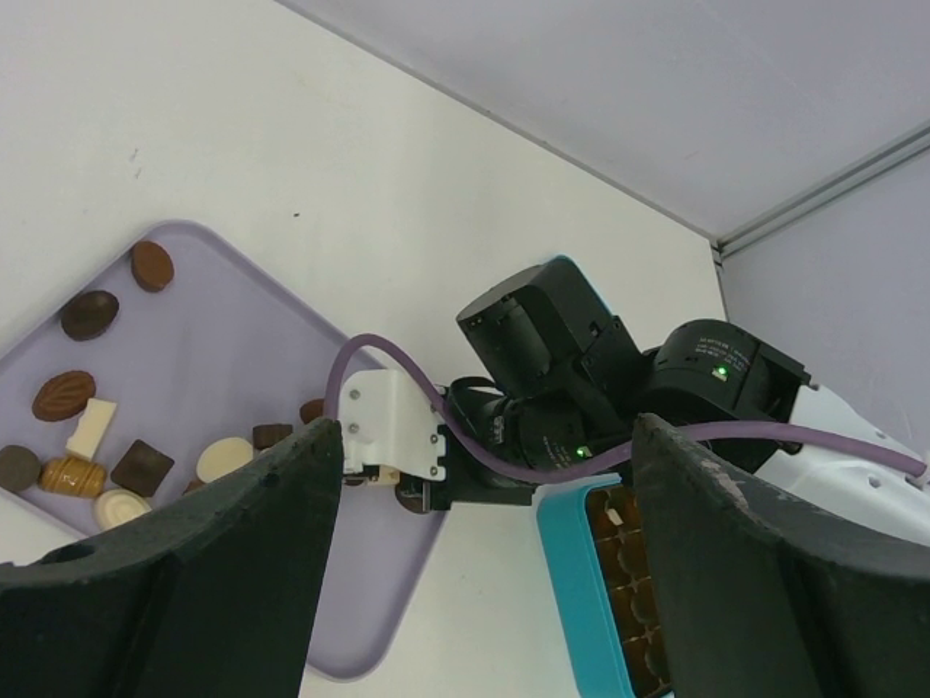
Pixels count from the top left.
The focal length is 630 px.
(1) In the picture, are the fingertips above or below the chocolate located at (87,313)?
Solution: Below
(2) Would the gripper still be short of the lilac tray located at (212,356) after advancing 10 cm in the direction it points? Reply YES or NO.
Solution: YES
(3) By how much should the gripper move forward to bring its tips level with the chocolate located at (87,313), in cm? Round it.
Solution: About 19 cm
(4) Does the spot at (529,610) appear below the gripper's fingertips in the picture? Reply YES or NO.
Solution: YES
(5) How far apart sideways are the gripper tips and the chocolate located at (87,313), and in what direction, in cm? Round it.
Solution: Left by 25 cm
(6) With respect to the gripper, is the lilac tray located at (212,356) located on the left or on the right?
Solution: Left
